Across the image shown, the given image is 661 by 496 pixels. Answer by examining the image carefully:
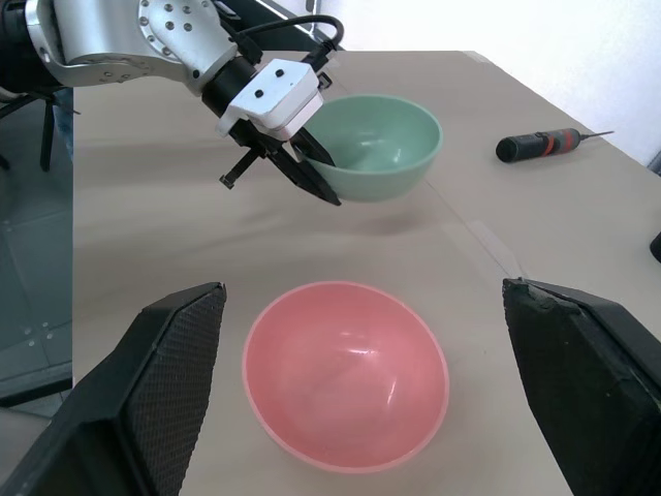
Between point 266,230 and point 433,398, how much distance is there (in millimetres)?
217

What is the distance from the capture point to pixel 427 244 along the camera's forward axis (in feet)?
1.398

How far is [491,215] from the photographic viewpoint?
477 mm

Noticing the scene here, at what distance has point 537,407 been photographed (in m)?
0.084

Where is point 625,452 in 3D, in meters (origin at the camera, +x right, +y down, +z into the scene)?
(0.045, 0.030, 0.060)

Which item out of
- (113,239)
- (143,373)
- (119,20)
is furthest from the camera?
(113,239)

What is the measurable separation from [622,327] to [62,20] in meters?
0.335

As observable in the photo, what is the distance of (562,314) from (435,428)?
188 mm

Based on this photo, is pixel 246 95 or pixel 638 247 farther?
pixel 638 247

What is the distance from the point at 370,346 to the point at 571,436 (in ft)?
0.845

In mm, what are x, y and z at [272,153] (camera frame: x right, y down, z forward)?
(-43, -76, 326)

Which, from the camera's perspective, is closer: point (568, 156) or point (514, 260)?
point (514, 260)

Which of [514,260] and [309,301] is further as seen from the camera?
[514,260]

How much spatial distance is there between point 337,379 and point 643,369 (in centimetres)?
26.1

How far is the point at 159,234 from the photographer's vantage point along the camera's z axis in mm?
375

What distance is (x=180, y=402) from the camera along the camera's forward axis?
0.073 metres

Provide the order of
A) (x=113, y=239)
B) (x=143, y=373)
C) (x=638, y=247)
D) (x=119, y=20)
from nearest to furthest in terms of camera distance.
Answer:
(x=143, y=373), (x=119, y=20), (x=113, y=239), (x=638, y=247)

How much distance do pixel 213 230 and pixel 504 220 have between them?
0.328 meters

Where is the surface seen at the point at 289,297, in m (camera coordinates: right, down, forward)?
(-0.025, 0.035, 0.288)

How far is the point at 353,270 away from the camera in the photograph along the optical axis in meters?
0.383

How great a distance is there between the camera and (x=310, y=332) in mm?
314

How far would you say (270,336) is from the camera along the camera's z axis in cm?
28.4

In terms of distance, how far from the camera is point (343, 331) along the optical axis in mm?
325
